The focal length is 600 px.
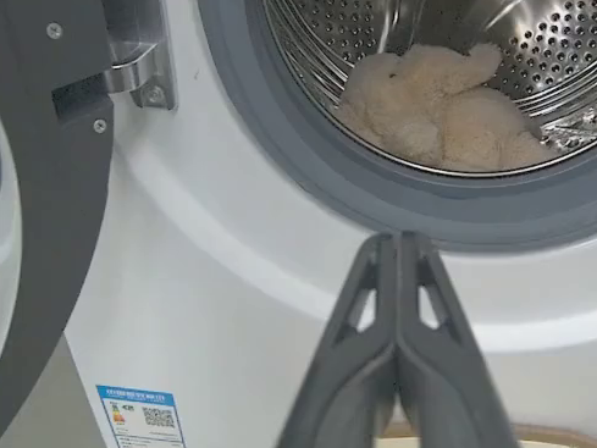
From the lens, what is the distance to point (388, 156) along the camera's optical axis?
48.7 centimetres

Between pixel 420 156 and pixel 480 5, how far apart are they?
0.600ft

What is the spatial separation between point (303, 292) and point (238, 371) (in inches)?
4.07

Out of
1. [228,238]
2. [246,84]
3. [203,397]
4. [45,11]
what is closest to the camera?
[45,11]

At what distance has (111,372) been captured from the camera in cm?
54.7

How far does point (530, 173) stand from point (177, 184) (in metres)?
0.262

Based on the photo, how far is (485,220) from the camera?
1.327 feet

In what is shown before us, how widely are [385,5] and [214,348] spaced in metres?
0.365

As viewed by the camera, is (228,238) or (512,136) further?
(512,136)

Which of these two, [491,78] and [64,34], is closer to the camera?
[64,34]

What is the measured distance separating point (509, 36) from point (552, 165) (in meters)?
0.205

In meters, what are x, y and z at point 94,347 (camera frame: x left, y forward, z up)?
(0.166, 0.531, -0.102)

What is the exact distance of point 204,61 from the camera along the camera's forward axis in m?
0.382

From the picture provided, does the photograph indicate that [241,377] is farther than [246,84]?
Yes

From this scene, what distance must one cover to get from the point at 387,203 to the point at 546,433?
0.247 metres

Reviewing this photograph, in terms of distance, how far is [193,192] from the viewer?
17.30 inches

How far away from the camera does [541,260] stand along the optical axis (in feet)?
1.339

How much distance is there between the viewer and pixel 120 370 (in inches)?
21.38

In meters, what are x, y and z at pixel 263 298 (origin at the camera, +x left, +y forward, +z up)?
(0.026, 0.460, -0.056)

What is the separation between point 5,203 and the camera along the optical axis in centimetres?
25.7

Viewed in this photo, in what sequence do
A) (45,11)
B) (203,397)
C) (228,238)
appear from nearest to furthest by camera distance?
(45,11) < (228,238) < (203,397)

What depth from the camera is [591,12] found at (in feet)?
1.785

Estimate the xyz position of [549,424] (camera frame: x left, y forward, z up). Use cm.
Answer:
(-21.0, 47.7, -17.2)
